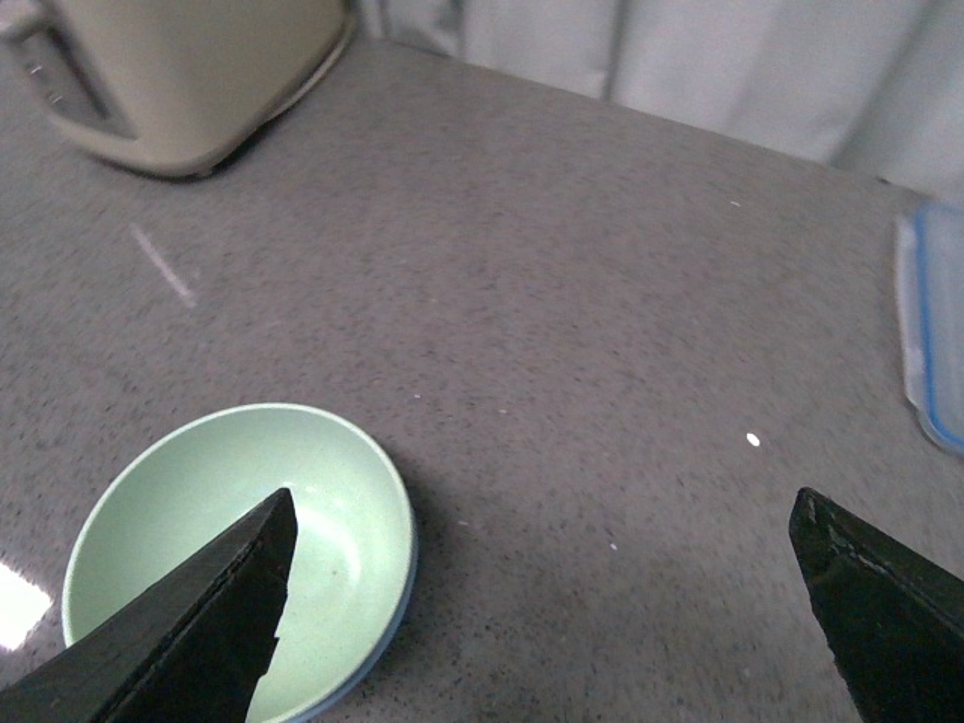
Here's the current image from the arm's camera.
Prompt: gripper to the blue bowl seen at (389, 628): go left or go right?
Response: The blue bowl seen at (389, 628)? left.

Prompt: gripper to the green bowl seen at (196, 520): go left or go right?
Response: The green bowl seen at (196, 520)? left.

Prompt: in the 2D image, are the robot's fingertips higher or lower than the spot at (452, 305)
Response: The robot's fingertips are lower in the 2D image.

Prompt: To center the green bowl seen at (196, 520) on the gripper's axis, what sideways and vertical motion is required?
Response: Move the gripper 5.8 in to the left and 5.4 in down.

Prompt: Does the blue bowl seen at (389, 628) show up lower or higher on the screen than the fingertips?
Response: The blue bowl seen at (389, 628) is lower in the frame.

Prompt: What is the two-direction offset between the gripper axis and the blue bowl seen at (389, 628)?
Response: Aligning the claw with the blue bowl seen at (389, 628) in the gripper's frame takes 1.7 in to the left and 5.2 in down.

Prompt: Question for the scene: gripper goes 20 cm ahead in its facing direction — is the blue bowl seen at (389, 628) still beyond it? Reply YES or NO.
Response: NO

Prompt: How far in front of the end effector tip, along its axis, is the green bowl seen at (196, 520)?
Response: 5.4 in in the pointing direction.

